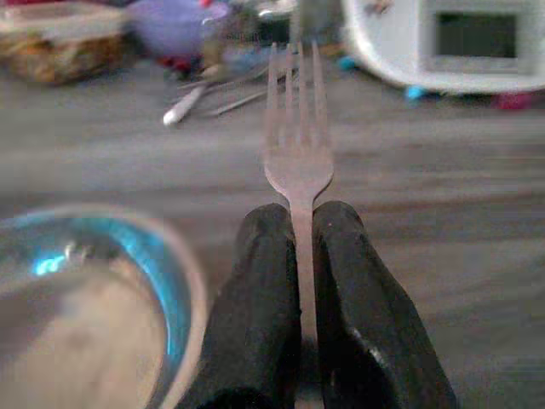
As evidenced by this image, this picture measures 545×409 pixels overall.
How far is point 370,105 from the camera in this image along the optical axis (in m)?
0.39

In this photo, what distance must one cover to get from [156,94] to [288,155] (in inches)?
12.96

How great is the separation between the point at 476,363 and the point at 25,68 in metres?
0.51

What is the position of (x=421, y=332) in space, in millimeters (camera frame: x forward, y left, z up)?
(62, -27, -24)

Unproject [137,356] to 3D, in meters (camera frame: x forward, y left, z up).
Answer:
(0.142, 0.055, -0.064)

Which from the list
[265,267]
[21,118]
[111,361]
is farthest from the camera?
[21,118]

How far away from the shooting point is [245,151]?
0.29 m

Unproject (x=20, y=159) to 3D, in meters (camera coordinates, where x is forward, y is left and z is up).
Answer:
(0.276, 0.201, 0.032)

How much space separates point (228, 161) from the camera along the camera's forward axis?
28.0 cm

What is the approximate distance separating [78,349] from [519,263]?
22.6 centimetres

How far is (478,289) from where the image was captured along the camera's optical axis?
177 millimetres

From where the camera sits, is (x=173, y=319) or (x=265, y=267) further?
(x=173, y=319)

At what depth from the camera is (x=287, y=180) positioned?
0.375 feet

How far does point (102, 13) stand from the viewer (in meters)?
0.44

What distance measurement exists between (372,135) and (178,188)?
0.609 ft

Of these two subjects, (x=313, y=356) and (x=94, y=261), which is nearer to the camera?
(x=313, y=356)

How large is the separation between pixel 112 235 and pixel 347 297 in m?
0.15

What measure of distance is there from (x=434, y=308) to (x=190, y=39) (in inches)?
17.17

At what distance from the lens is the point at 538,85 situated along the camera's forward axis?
0.37 meters

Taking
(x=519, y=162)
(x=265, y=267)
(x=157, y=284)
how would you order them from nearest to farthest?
(x=265, y=267)
(x=157, y=284)
(x=519, y=162)

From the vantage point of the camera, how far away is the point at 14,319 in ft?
0.50

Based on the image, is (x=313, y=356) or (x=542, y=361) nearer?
(x=313, y=356)

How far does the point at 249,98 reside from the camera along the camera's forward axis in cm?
39.1
